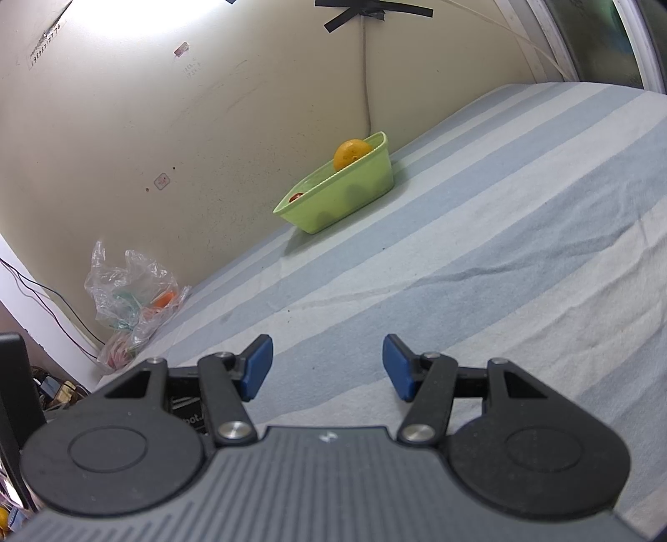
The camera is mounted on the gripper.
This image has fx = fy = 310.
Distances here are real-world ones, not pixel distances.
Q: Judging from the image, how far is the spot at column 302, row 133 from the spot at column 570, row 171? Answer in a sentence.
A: As the crow flies, the spot at column 302, row 133 to the spot at column 570, row 171 is 42.6cm.
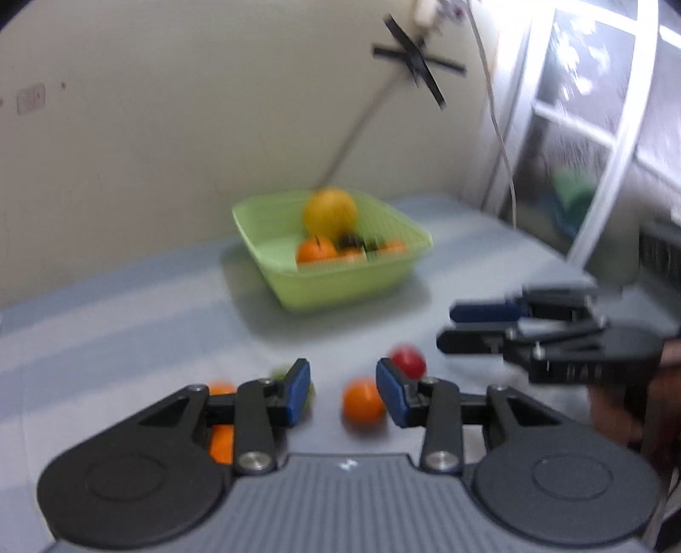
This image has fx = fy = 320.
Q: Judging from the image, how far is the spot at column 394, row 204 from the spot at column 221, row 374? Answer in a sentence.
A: As the crow flies, the spot at column 394, row 204 to the spot at column 221, row 374 is 40.5cm.
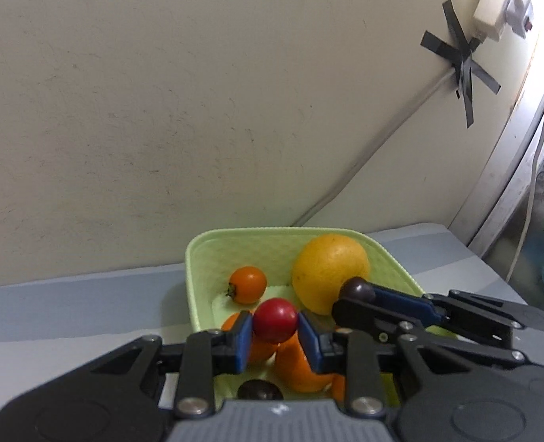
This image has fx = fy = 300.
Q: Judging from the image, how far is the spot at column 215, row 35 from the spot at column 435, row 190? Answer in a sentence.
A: As the crow flies, the spot at column 215, row 35 to the spot at column 435, row 190 is 38.3cm.
